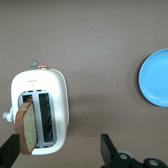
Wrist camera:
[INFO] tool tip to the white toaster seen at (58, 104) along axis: 18 centimeters
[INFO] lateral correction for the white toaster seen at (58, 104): left
